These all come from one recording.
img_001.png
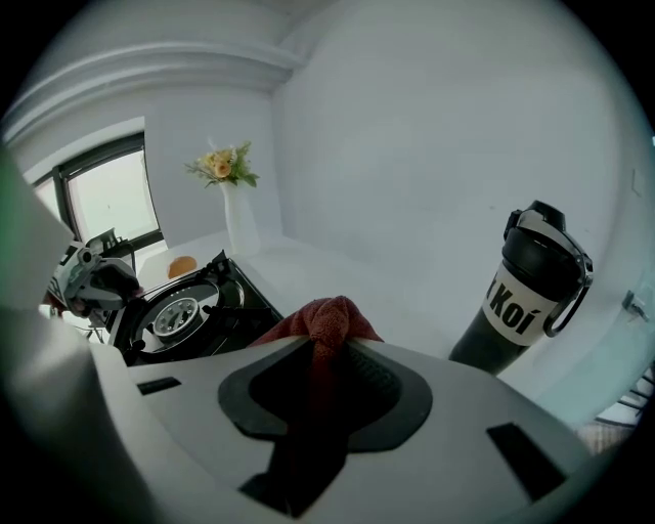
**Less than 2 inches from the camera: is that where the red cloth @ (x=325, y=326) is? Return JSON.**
{"estimate": false}

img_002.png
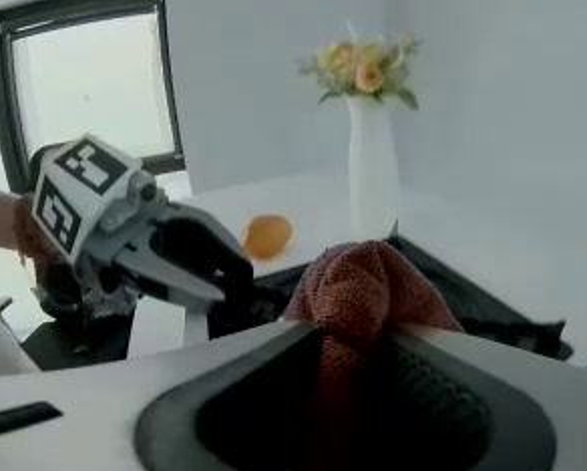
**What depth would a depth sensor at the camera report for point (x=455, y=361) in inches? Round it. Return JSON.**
{"estimate_in": 3}

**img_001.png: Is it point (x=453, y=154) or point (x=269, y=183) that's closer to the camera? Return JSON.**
{"estimate": "point (x=453, y=154)"}

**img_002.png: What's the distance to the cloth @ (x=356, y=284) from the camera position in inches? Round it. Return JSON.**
{"estimate_in": 4}

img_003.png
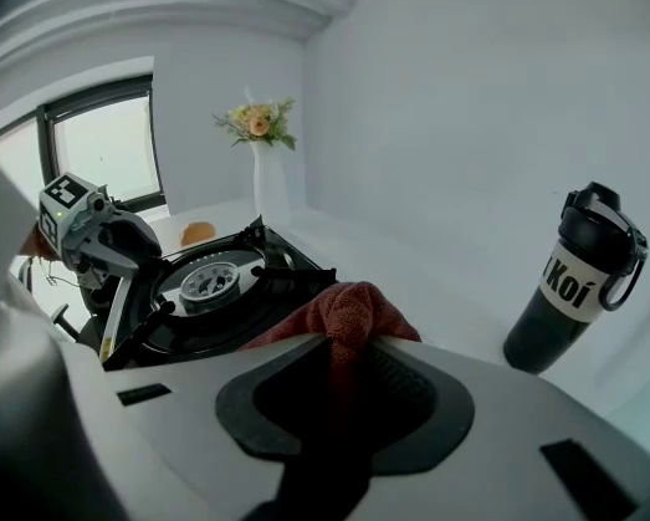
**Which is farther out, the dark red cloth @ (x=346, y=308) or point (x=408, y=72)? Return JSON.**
{"estimate": "point (x=408, y=72)"}

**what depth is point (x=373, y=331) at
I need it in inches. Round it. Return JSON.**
{"estimate_in": 4}

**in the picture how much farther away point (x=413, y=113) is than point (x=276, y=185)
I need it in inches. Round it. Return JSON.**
{"estimate_in": 5}

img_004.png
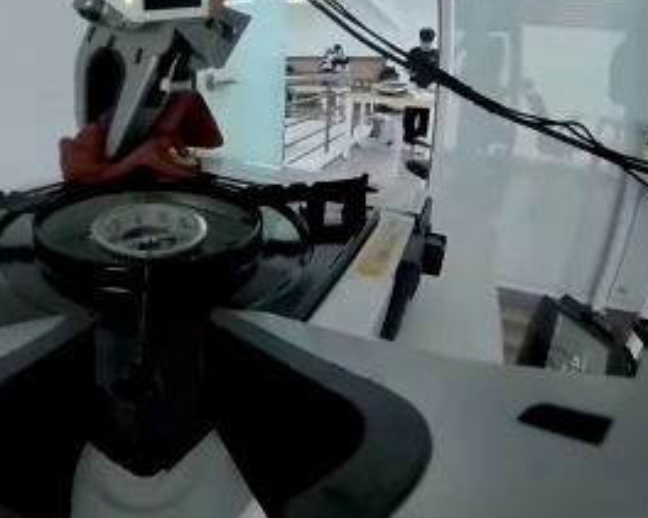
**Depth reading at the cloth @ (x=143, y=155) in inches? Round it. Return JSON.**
{"estimate_in": 10}

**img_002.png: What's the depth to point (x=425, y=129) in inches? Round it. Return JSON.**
{"estimate_in": 47}

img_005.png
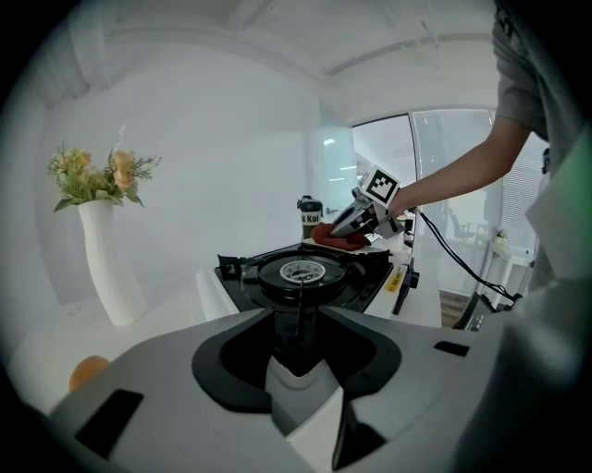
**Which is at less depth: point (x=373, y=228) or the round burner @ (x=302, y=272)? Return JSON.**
{"estimate": "round burner @ (x=302, y=272)"}

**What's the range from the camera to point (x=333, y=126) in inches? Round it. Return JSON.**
{"estimate_in": 57}

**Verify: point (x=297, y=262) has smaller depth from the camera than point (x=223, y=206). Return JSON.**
{"estimate": true}

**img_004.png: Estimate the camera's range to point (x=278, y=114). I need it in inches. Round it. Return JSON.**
{"estimate_in": 82}

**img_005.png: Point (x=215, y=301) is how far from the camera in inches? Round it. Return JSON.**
{"estimate_in": 5}

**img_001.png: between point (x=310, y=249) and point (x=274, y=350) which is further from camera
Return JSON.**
{"estimate": "point (x=310, y=249)"}

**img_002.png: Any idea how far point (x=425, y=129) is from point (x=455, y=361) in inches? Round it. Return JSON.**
{"estimate_in": 52}

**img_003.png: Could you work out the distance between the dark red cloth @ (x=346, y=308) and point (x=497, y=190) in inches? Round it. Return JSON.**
{"estimate_in": 29}

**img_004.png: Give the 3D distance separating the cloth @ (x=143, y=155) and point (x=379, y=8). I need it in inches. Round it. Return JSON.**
{"estimate_in": 178}

